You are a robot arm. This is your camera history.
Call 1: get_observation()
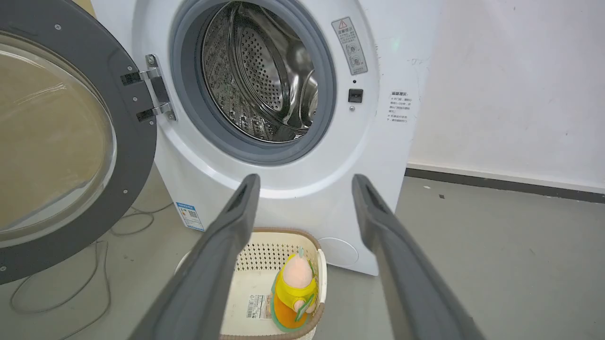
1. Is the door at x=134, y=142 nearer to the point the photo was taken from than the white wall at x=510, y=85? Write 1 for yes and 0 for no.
1
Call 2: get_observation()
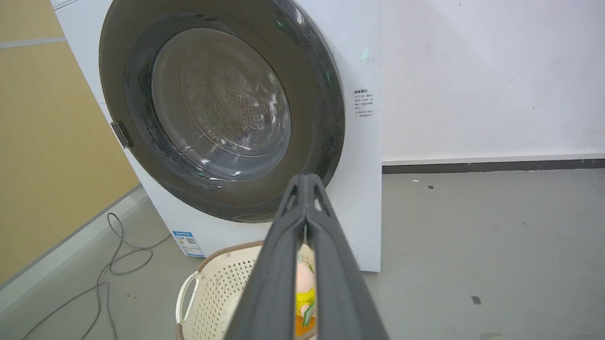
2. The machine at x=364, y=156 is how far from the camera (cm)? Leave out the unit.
43.4
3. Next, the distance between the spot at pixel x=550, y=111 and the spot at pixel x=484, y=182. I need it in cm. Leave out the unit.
32.1
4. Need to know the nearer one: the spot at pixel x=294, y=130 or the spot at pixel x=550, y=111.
spot at pixel x=294, y=130
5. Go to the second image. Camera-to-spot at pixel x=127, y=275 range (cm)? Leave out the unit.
76.7
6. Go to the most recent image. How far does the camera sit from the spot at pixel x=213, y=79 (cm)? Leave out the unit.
46.4
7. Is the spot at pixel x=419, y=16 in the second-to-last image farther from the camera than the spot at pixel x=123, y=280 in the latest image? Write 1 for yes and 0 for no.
0
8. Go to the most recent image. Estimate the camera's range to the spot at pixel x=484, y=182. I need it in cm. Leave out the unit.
86.5
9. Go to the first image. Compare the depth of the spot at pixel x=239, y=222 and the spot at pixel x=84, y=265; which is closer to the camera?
spot at pixel x=239, y=222
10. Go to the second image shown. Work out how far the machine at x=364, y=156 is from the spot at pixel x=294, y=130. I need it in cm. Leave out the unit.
13.9
